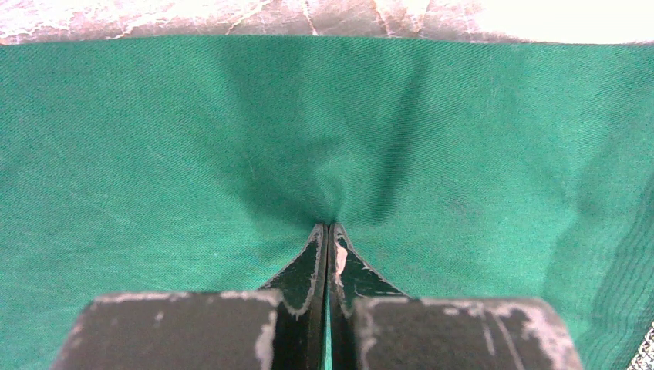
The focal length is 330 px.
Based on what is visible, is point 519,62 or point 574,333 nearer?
point 519,62

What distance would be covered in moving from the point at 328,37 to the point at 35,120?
0.367 ft

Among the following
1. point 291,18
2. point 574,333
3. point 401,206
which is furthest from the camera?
point 574,333

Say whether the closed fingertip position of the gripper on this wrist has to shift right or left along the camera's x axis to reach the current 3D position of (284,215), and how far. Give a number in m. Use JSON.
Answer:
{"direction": "left", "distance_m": 0.019}

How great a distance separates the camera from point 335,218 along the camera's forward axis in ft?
0.48

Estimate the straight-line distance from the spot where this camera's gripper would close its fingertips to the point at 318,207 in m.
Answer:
0.01

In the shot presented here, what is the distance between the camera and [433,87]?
119 millimetres

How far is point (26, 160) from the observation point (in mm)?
129

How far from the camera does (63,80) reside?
116 millimetres

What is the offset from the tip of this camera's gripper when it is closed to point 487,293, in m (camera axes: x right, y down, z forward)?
(0.081, 0.036, 0.020)

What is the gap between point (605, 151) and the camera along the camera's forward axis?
0.14 meters

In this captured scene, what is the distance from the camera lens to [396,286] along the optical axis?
0.539ft

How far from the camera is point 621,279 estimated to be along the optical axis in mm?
170

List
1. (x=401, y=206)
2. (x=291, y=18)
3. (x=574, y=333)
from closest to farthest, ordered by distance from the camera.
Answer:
(x=291, y=18) < (x=401, y=206) < (x=574, y=333)

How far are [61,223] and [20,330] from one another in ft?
0.26

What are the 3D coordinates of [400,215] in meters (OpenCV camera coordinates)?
(0.029, 0.013, 0.143)

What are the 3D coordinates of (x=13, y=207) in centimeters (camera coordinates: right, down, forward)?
(-13.4, 0.9, 13.9)

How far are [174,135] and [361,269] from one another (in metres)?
0.09

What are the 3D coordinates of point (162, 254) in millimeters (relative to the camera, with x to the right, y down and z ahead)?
(-78, 32, 153)

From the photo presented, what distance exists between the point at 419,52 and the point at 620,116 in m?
0.09

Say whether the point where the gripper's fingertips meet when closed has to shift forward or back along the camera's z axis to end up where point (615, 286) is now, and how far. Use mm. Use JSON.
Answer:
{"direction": "forward", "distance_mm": 23}

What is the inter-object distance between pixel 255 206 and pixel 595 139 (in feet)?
0.46

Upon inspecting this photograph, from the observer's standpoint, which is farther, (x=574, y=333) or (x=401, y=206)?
(x=574, y=333)

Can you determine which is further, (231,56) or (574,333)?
(574,333)

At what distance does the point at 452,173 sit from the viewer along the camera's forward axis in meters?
0.13

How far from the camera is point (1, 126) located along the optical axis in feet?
0.40
